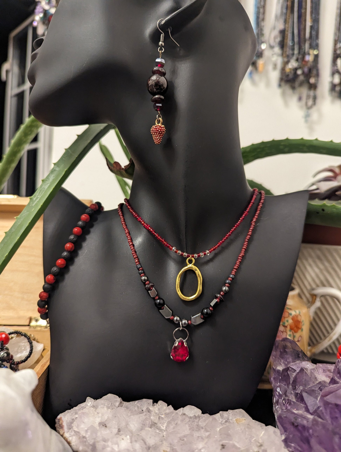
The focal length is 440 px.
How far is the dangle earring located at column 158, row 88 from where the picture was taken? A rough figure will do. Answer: 35 centimetres
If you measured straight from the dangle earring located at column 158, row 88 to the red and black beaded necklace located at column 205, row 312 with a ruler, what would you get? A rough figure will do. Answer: 19 centimetres
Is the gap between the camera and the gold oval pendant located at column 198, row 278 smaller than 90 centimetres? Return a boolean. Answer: True
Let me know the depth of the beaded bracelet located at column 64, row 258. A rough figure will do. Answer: 40 centimetres
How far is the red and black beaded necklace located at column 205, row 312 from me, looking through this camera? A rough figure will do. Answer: 36 centimetres
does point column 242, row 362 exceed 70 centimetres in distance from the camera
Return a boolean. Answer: False
